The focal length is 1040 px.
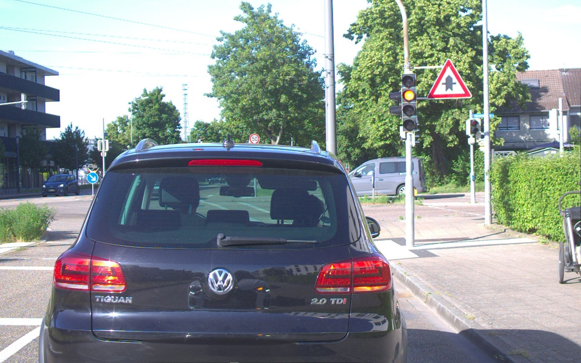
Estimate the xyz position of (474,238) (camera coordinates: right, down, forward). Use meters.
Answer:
(3.85, 1.25, 21.44)

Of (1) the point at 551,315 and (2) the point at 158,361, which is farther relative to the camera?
(1) the point at 551,315

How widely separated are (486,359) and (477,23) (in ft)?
138

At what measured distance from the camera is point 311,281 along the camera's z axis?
15.4 ft

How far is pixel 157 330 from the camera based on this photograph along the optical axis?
15.6 feet

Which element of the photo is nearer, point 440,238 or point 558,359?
point 558,359

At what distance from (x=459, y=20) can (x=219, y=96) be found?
23239 millimetres

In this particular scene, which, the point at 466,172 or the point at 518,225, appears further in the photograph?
the point at 466,172

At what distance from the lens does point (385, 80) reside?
171 feet

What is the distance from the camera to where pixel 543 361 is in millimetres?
7735

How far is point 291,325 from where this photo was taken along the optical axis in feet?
15.4

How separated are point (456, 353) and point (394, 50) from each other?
135 ft

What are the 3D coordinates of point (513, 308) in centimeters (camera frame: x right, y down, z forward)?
(231, 133, 1065)

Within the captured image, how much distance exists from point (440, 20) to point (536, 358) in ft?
140

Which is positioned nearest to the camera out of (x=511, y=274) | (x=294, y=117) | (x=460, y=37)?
(x=511, y=274)

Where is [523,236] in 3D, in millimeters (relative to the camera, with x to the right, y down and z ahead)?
(4728, 1167, 20900)

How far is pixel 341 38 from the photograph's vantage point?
51609 mm

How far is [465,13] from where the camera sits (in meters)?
49.4

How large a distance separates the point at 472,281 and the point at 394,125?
36.0 m

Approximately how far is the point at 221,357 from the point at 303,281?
499mm

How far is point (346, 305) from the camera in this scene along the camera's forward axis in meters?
4.74

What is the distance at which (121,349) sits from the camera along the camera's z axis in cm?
466

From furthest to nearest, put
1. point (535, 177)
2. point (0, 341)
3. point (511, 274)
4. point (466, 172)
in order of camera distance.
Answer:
point (466, 172) → point (535, 177) → point (511, 274) → point (0, 341)
